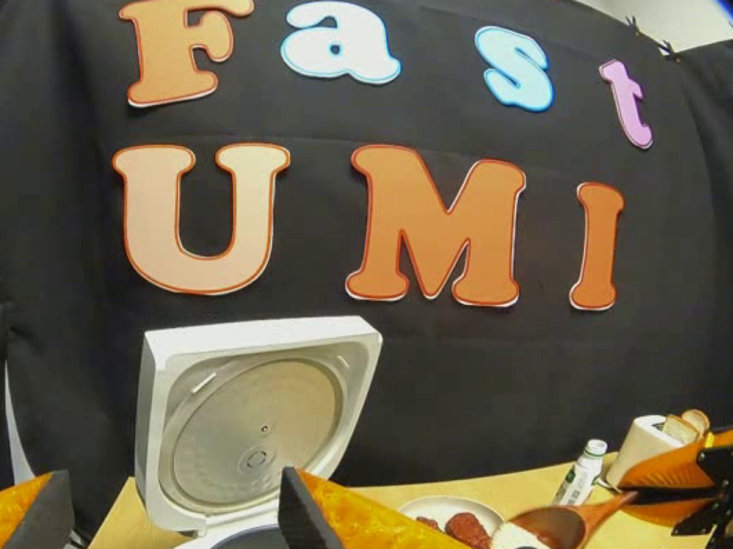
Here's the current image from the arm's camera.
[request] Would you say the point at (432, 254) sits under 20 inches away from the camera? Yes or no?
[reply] no
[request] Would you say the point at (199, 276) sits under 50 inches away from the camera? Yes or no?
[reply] yes
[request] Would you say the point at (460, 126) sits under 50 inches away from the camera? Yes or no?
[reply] yes
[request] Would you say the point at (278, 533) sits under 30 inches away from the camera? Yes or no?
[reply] yes
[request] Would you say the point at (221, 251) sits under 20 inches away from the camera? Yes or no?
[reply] no
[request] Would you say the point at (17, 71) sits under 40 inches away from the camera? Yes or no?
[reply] yes
